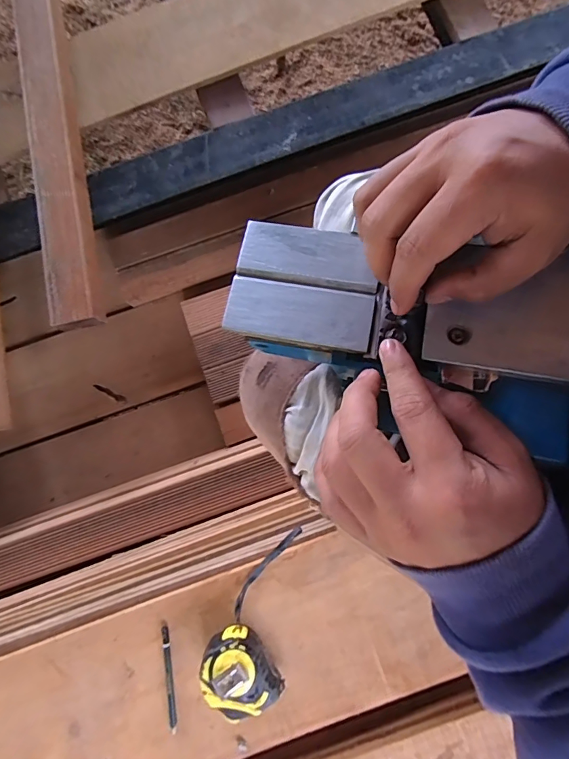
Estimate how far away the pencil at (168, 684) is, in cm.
46.6
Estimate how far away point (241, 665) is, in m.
0.42
